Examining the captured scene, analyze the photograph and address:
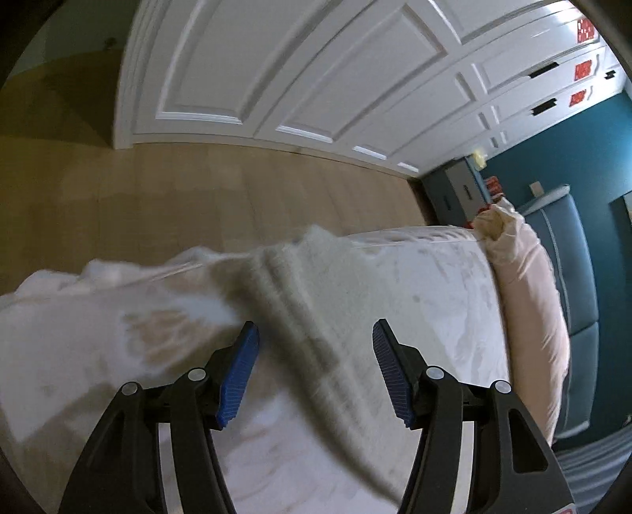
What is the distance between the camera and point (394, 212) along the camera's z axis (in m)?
1.256

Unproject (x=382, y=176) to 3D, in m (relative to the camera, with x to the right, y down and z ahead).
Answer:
(0.381, -0.507, 1.309)

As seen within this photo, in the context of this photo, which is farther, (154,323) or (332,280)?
(332,280)

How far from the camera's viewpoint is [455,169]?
4.528ft

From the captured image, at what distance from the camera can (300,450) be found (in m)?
0.101

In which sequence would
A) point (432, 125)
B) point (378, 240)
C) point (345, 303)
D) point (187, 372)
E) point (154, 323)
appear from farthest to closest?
1. point (432, 125)
2. point (378, 240)
3. point (345, 303)
4. point (154, 323)
5. point (187, 372)

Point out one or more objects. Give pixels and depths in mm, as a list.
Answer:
- blurred knitted sweater (316, 300): 141 mm
- bed (442, 285): 277 mm
- floor (197, 197): 622 mm

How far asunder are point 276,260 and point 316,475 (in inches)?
4.94

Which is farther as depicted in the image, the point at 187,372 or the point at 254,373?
the point at 254,373

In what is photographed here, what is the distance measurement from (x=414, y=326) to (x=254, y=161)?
78.2 centimetres

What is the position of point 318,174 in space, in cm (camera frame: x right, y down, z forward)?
(1.3, -37.4, 96.9)

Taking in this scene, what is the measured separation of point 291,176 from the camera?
0.871 metres

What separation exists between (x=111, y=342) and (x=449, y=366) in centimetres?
28.5

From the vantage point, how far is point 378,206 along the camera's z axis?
116.9 cm

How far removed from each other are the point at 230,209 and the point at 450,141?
1238 millimetres

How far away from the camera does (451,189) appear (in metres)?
1.433

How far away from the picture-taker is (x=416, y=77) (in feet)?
2.032

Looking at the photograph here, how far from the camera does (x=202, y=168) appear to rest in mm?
656
